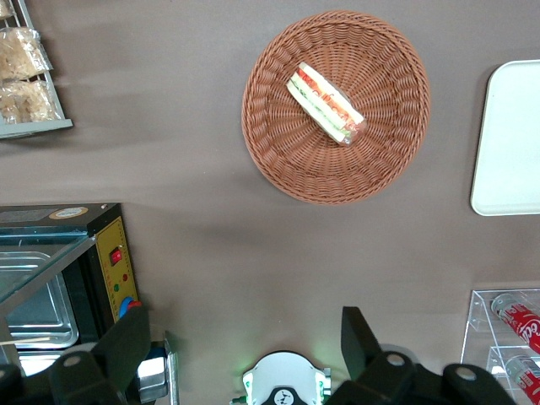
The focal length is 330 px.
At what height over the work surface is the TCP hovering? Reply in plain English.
The drop is 45.3 centimetres.

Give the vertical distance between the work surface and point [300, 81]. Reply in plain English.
Its height is 4.7 centimetres.

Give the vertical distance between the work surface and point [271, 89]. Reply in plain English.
It's 1.5 centimetres up.

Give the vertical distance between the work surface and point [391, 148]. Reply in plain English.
It's 2.8 centimetres up.

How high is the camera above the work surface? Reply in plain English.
It's 59.0 centimetres up.

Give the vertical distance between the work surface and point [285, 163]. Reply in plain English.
Its height is 1.8 centimetres.

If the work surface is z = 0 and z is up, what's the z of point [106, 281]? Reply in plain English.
It's 10.6 centimetres up.

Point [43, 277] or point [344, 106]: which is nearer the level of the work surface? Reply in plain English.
It's point [344, 106].

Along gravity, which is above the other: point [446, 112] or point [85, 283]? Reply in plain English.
It's point [85, 283].

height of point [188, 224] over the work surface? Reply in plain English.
It's 0.0 centimetres up.

